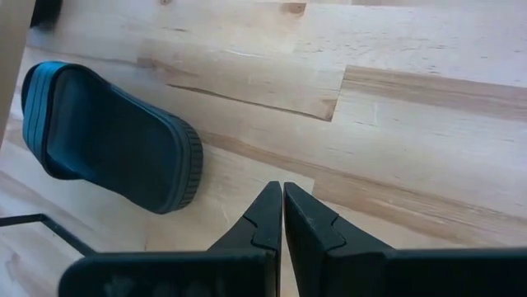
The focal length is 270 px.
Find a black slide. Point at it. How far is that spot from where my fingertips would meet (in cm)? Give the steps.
Where the fingertips would meet: at (289, 194), depth ≈ 10.9 cm
Black slide: at (103, 139), depth ≈ 25.5 cm
Ahead = object depth − fingertip depth = 25.5 − 10.9 = 14.6 cm
Right of the fingertips ≈ -16.3 cm
Down from the fingertips ≈ -2.7 cm
Total distance = √(ahead² + right² + down²) = √(14.6² + (-16.3)² + (-2.7)²) = 22.0 cm
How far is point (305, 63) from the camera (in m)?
0.21
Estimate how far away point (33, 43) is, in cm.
37.3
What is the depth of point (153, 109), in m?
0.23
